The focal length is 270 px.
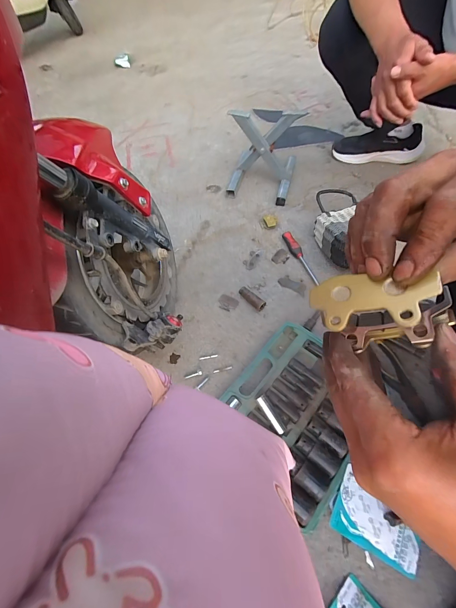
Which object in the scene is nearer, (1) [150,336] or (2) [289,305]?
(1) [150,336]

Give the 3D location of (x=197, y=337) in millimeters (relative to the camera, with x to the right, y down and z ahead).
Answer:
(-74, 83, 662)

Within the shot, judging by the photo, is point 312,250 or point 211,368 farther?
point 312,250

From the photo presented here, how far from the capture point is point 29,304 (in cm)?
31.9

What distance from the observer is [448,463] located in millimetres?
124

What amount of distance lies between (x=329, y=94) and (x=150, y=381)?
155.8 centimetres

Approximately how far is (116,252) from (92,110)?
99.2 cm

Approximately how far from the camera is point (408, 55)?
50.1 cm

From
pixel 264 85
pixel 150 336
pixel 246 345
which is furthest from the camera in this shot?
pixel 264 85

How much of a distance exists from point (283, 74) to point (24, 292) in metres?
1.71

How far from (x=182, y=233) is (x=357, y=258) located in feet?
2.41

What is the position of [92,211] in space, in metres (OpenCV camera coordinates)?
(-0.189, -0.130, 0.376)

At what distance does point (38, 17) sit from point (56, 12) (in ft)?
0.55

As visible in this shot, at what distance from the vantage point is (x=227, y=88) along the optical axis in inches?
52.35

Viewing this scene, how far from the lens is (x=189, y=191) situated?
3.113 ft

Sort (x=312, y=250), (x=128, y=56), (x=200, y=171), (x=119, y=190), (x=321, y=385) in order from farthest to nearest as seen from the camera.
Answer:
1. (x=128, y=56)
2. (x=200, y=171)
3. (x=312, y=250)
4. (x=321, y=385)
5. (x=119, y=190)

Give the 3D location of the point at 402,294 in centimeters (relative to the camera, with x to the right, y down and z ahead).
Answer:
(10.7, -0.6, 16.6)

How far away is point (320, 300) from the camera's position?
0.20 m

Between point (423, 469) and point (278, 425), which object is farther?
point (278, 425)

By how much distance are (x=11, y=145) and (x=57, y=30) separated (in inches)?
97.75

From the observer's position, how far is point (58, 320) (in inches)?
15.31

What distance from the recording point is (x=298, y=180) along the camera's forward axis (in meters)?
0.96

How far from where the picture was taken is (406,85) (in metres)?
0.52
